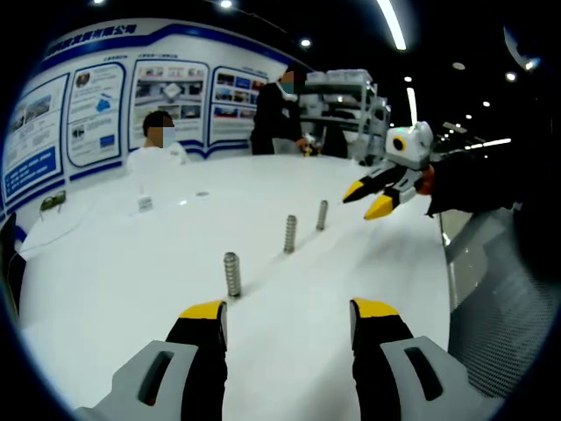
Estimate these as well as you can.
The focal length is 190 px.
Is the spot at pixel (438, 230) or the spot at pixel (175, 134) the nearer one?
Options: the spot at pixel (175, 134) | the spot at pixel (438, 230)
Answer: the spot at pixel (438, 230)
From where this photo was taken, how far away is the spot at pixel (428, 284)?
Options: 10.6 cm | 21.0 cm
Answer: 21.0 cm
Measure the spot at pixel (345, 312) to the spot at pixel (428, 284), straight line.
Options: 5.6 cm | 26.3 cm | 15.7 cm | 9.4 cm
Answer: 15.7 cm
